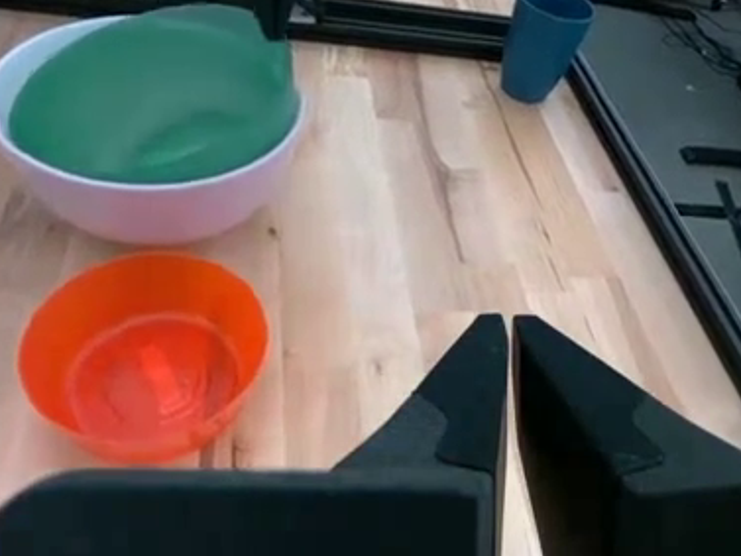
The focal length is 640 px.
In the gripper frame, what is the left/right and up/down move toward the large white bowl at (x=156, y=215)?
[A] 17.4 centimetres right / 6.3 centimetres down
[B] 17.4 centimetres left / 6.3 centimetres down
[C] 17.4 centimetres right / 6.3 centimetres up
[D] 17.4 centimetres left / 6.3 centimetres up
B
